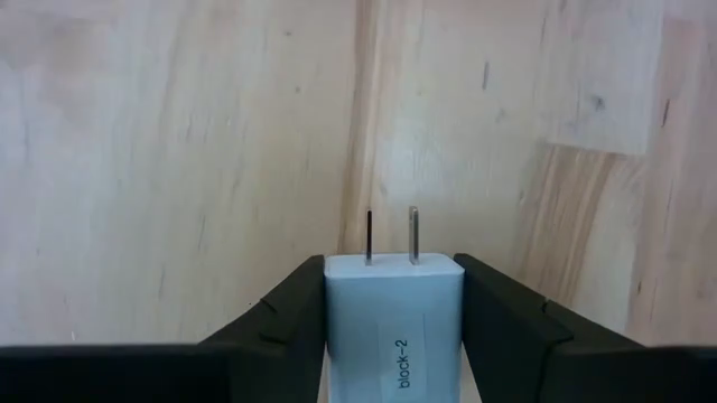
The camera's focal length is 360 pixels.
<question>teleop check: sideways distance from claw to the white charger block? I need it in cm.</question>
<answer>left 0.2</answer>
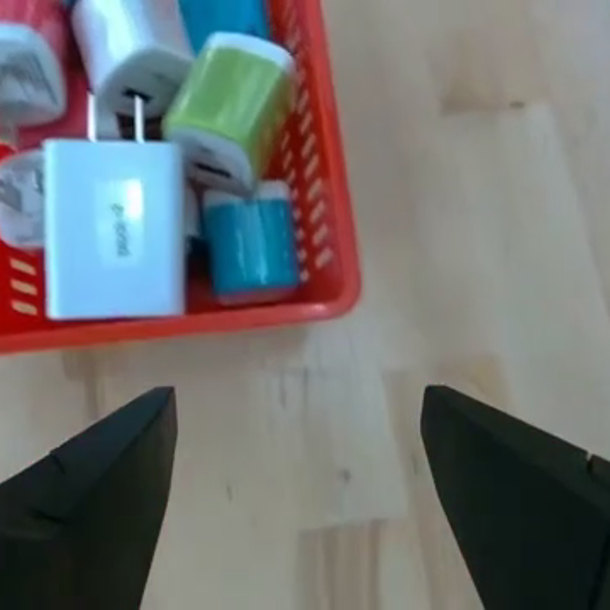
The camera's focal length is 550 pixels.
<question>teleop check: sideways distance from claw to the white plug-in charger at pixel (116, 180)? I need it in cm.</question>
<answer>left 4.5</answer>
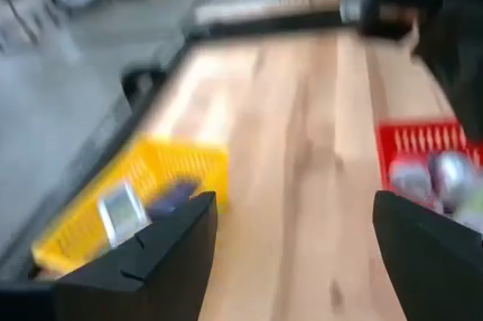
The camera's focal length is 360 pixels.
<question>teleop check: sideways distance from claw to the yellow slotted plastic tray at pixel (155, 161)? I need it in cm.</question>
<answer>left 12.9</answer>
